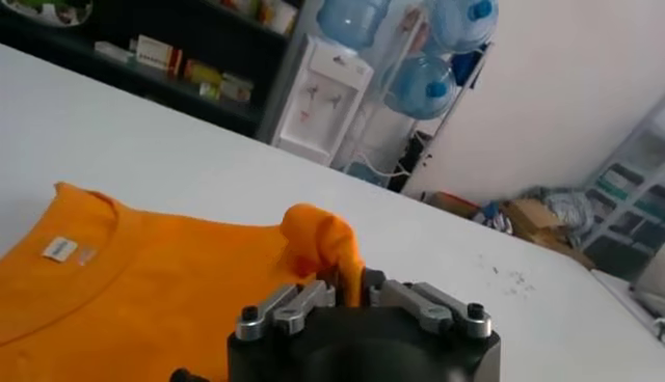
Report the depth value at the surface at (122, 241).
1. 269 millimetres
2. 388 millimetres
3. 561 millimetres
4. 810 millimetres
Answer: 1.
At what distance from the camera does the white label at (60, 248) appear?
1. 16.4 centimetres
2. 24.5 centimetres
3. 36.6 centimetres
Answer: 2.
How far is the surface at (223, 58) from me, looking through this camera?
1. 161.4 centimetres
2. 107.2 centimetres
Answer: 1.
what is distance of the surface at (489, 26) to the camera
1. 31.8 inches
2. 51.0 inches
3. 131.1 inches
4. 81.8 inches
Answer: 2.
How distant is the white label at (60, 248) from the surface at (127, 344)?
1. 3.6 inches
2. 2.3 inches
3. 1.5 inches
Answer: 1.
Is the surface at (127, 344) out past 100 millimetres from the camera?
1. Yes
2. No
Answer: 1.
